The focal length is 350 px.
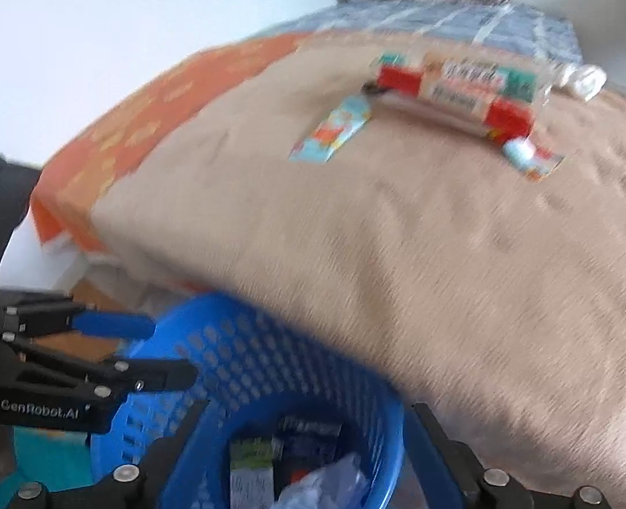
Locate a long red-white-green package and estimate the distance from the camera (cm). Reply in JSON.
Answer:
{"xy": [458, 85], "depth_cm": 25.3}

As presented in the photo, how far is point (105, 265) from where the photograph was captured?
31.94 inches

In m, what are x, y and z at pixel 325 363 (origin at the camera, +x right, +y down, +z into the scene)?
(0.013, 0.110, 0.344)

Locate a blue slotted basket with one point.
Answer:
(361, 389)

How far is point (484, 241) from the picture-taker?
211 mm

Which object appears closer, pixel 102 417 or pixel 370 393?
pixel 102 417

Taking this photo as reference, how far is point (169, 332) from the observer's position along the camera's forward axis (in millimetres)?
303

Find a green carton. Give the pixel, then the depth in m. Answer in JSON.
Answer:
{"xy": [252, 464], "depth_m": 0.381}

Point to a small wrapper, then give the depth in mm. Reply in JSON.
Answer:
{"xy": [532, 157], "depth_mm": 258}

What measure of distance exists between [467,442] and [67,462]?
0.47 meters

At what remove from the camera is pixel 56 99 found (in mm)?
633

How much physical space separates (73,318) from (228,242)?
12.4 cm

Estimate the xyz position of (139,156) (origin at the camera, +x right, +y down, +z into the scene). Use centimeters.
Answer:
(-23.8, -14.5, 43.7)

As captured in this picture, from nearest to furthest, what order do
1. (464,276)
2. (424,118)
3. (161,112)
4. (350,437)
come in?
(464,276) → (424,118) → (350,437) → (161,112)

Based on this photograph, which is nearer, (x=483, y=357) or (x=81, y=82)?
(x=483, y=357)

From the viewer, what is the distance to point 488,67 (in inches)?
11.31

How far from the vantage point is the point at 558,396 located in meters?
0.14

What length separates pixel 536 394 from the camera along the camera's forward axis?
146 millimetres

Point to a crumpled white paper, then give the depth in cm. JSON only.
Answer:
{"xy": [320, 497], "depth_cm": 33.3}

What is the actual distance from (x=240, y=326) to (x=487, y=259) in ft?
0.77

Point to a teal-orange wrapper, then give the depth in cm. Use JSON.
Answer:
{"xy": [333, 131], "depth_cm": 31.5}

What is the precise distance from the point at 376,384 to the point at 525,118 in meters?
0.24

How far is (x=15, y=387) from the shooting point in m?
0.09
